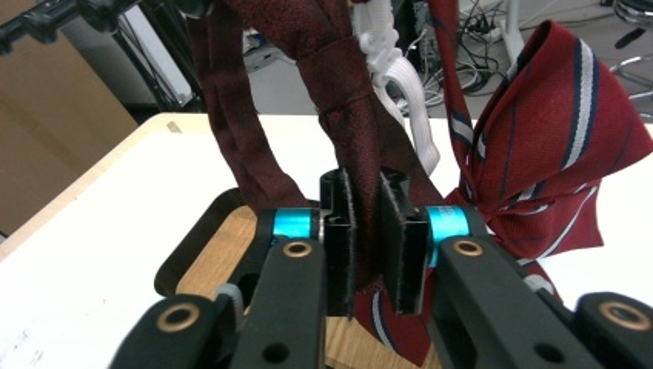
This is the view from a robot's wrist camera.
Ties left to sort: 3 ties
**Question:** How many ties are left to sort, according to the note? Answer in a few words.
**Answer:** 3 ties left

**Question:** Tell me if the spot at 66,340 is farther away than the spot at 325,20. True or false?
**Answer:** true

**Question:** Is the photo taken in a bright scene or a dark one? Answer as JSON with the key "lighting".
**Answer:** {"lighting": "bright"}

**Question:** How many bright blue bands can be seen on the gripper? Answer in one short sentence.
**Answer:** There are two bright blue bands on the gripper.

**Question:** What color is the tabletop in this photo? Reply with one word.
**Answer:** White

